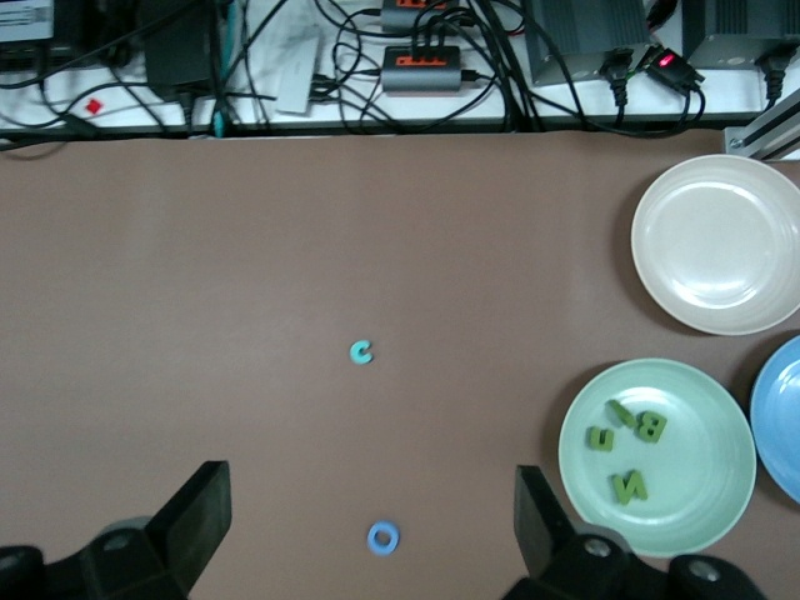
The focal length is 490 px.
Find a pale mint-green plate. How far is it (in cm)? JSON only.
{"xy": [698, 469], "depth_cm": 51.0}
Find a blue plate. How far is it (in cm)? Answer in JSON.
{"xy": [776, 393], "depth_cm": 51.3}
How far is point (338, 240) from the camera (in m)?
0.567
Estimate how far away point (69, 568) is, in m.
0.102
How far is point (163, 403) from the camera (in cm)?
55.5
